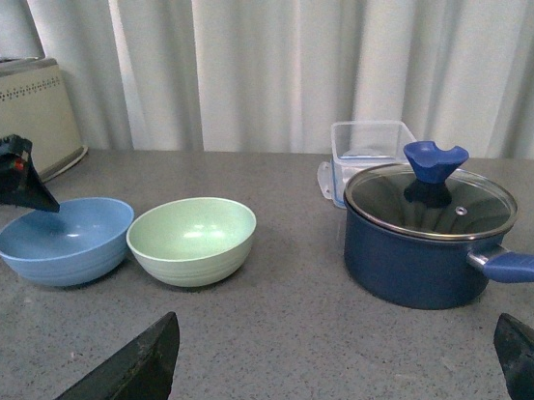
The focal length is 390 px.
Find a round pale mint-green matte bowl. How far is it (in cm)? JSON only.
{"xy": [191, 242], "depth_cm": 46.3}
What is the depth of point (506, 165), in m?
0.715
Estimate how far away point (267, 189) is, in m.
0.623
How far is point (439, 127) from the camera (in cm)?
74.1
